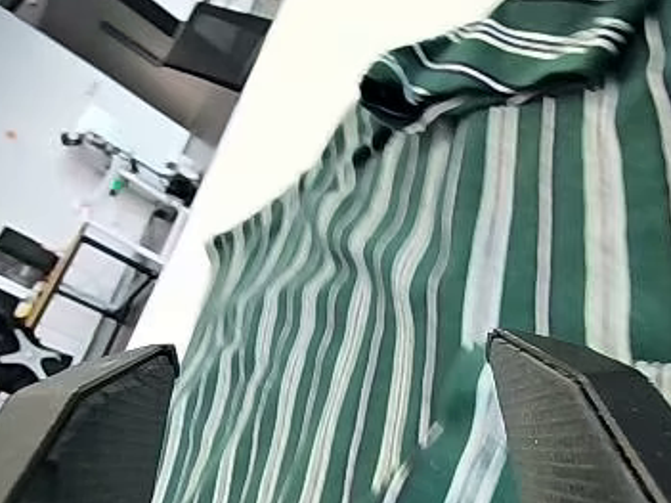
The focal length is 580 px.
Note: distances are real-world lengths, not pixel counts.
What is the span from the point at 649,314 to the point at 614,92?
3.85 inches

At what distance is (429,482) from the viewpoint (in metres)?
0.16

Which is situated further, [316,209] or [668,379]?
[316,209]

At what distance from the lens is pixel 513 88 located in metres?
0.26

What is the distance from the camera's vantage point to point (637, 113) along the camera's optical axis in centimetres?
20.0

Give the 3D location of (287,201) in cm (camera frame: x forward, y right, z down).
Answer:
(45.1, -3.7, -3.7)

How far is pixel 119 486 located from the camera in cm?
7.2

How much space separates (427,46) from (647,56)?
12.2 centimetres

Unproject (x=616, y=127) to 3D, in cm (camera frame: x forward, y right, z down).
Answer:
(20.4, 9.2, -4.0)

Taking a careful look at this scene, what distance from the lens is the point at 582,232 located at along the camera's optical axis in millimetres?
186

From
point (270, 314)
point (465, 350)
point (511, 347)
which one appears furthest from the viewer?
point (270, 314)

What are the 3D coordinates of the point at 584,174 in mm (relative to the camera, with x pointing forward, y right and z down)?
(202, 82, -24)

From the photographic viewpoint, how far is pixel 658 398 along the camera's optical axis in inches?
2.72

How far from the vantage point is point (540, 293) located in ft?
0.60

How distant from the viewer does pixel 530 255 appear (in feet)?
0.65

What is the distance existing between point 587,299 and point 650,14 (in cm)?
11.9

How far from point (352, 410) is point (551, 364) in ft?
0.53

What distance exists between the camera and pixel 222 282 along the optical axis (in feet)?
1.59

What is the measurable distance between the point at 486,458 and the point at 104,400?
0.11m

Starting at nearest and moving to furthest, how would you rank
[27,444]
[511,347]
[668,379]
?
[27,444] → [511,347] → [668,379]

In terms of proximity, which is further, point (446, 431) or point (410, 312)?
point (410, 312)

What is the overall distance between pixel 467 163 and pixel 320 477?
0.15 m

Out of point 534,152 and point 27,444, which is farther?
point 534,152
